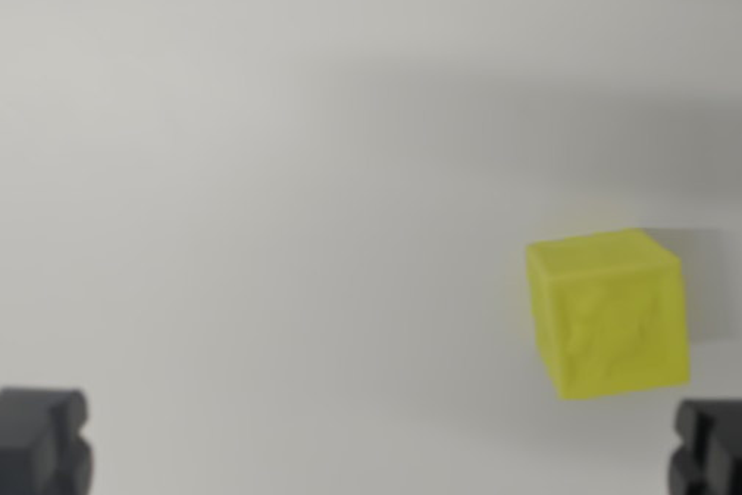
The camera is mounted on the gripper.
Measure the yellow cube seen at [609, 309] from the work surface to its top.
0.049 m.
